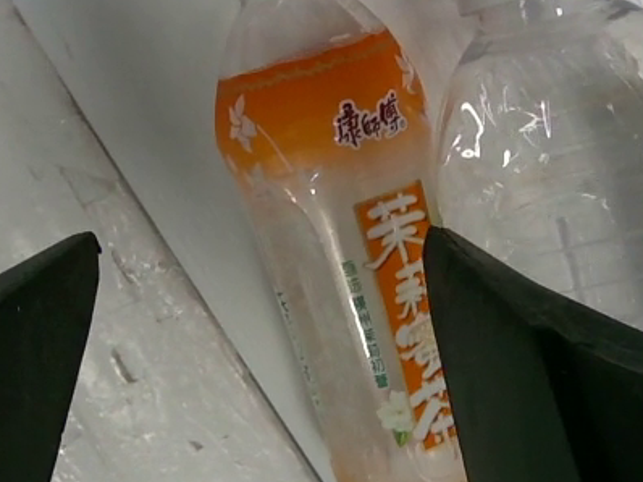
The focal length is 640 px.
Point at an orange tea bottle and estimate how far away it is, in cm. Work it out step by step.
Position in the image: (320, 190)
Edges: (256, 234), (436, 211)
Apparent size = √((436 - 256)² + (234 - 211)²) = 181 px
Real size ≈ 5.3 cm
Depth = focal length · real size / apparent size = 640 · 5.3 / 181 = 18.7 cm
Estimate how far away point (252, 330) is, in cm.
26.5
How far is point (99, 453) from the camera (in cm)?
30.3
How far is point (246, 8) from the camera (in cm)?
18.5
